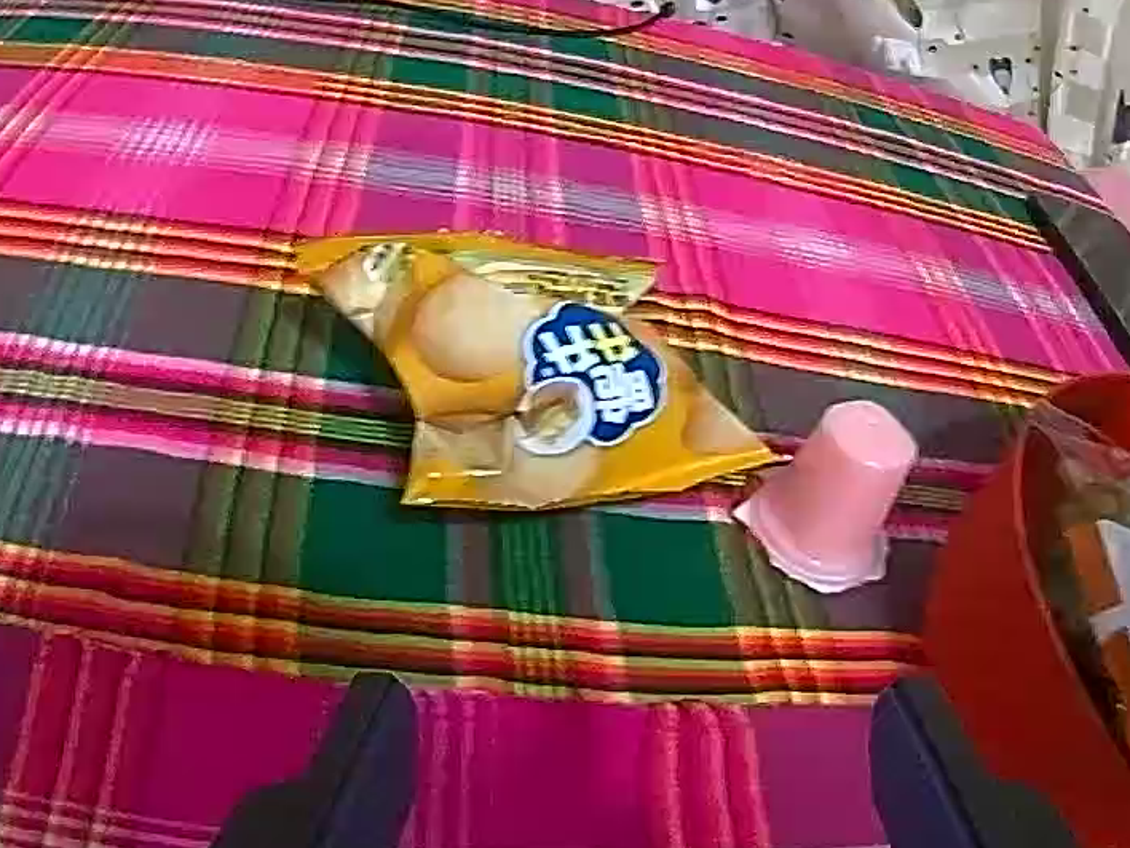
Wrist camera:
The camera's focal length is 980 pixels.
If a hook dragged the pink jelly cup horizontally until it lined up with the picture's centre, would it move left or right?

left

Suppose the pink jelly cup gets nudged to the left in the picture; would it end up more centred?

yes

